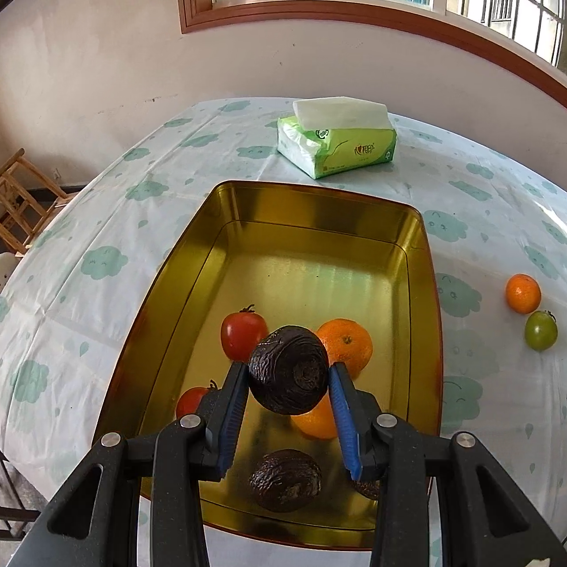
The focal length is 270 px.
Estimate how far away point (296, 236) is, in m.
0.245
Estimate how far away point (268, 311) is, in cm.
20.4
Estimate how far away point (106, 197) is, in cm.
30.5
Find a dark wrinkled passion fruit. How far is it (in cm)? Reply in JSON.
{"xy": [289, 363], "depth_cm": 11.2}
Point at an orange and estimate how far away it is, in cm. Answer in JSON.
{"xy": [346, 341], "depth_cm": 15.9}
